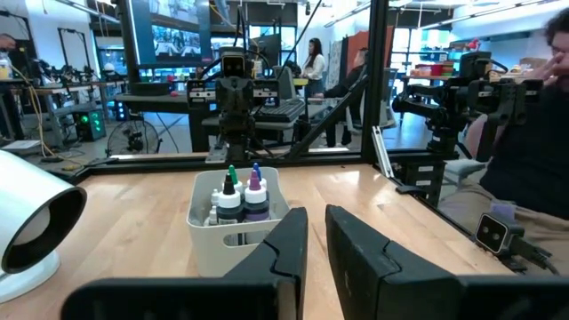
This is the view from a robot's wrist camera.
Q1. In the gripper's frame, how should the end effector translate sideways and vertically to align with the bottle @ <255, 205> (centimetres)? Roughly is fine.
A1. left 5 cm; down 13 cm

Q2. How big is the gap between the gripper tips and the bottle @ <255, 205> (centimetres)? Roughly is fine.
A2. 28 cm

